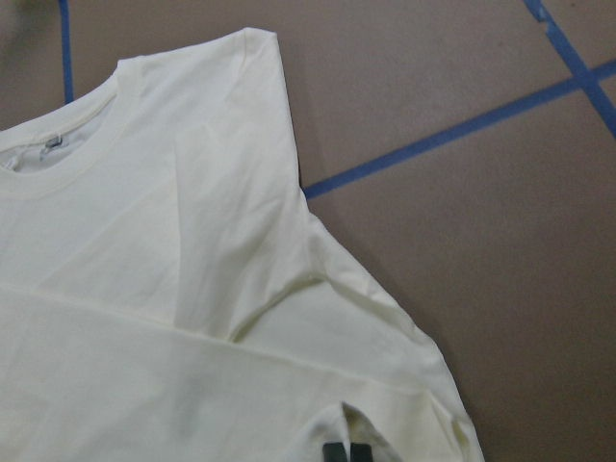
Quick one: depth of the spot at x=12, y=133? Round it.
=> 17 inches
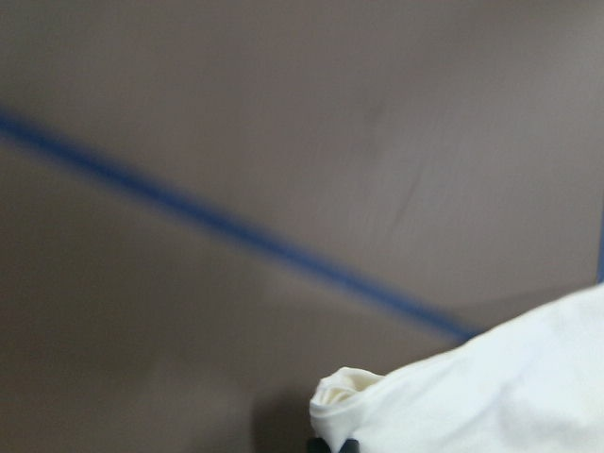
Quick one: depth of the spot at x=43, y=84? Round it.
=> 8 inches
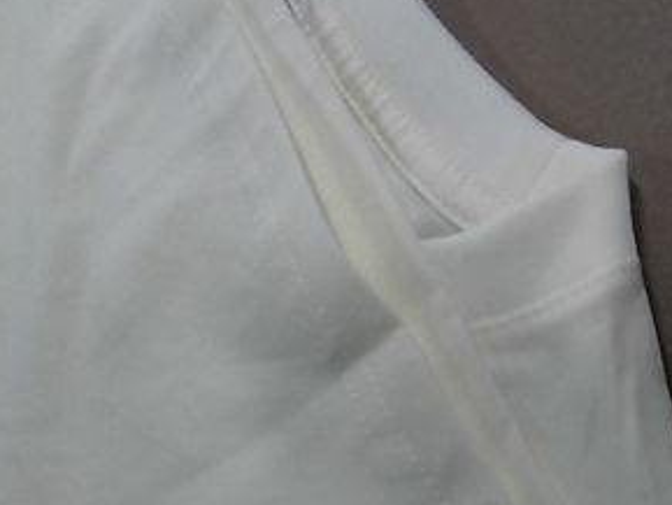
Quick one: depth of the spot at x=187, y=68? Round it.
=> 11 inches
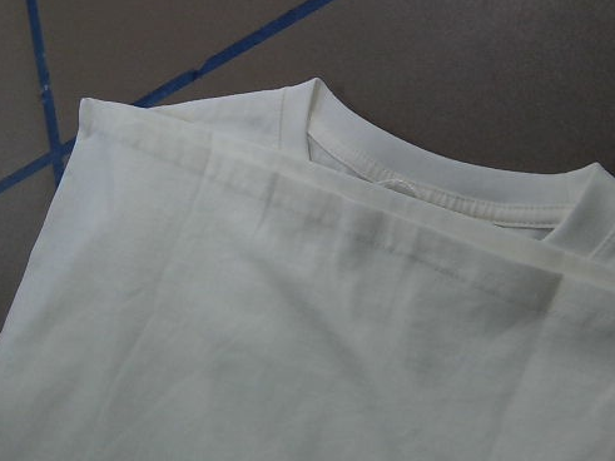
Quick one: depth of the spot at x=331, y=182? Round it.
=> 13 inches
